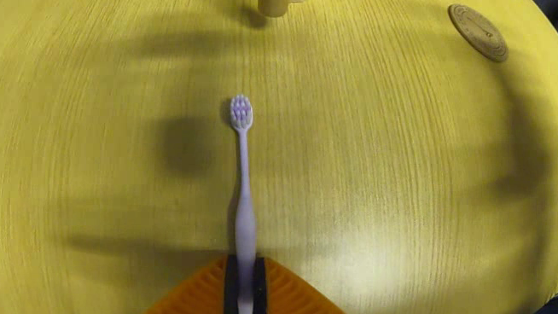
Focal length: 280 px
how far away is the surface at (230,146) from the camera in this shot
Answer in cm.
15.4 cm.

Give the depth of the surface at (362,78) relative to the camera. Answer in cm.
18.1 cm.

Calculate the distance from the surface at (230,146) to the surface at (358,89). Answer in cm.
9.8 cm.

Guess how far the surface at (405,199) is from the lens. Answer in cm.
16.3 cm.

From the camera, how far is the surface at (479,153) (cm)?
18.2 cm.

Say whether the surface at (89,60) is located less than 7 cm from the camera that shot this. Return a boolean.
False

